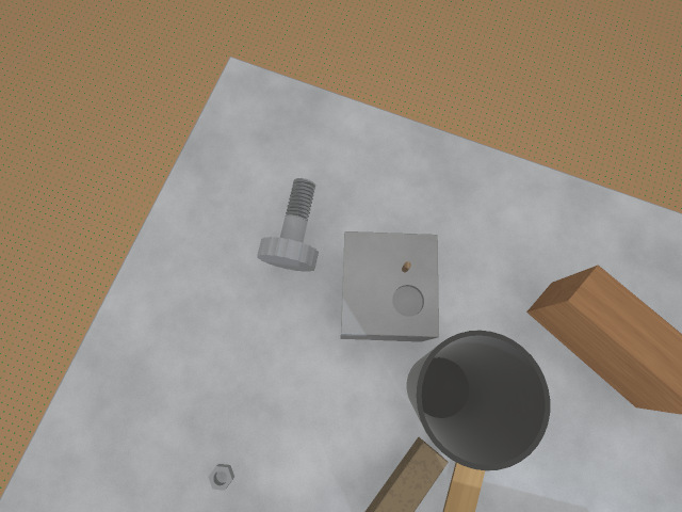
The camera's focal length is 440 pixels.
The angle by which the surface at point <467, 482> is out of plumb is 90 deg.
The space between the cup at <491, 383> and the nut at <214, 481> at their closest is 148 mm.
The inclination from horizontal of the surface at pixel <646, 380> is 90 deg.
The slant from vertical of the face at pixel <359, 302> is 90 deg.
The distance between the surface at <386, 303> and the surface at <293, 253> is 83 mm.
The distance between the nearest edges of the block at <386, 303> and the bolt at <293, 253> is 21 mm.
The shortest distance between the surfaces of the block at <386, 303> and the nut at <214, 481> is 130 mm.
